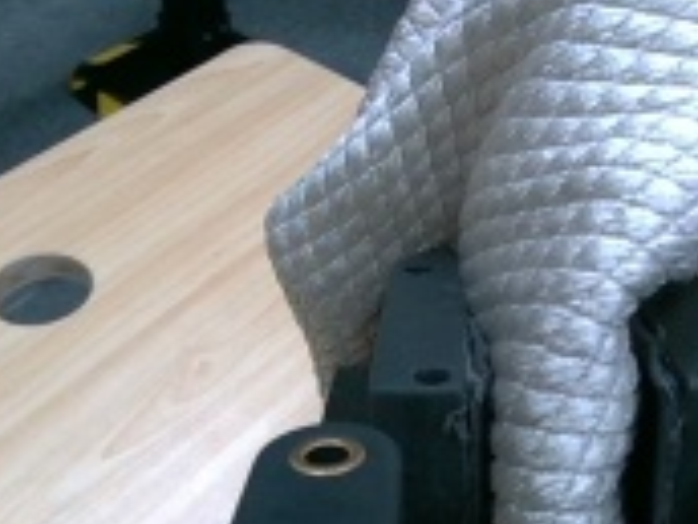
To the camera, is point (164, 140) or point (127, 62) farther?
point (127, 62)

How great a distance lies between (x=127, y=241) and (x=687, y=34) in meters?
0.424

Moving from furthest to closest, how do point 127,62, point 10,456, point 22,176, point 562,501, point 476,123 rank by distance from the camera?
1. point 127,62
2. point 22,176
3. point 10,456
4. point 476,123
5. point 562,501

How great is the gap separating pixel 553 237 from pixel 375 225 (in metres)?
0.029

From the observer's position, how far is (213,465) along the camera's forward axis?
38.4 cm

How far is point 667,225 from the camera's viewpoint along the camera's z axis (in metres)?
0.085

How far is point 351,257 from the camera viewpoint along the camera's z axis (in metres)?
0.114

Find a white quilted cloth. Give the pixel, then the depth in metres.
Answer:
(671, 140), 0.085 metres

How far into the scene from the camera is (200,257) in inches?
18.75

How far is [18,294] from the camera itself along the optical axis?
1.499 feet

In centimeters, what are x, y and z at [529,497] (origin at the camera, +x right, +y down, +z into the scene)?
(1.7, 2.3, 8.2)

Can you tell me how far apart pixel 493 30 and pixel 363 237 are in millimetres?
30

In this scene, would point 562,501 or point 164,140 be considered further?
point 164,140

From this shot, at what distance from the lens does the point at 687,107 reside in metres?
0.085

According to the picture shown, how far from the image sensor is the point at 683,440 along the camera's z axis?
0.076 metres

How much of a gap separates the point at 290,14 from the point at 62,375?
1.440 meters

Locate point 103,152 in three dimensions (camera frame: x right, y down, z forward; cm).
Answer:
(-13.8, -6.2, 53.7)

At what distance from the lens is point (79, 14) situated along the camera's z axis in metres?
1.845
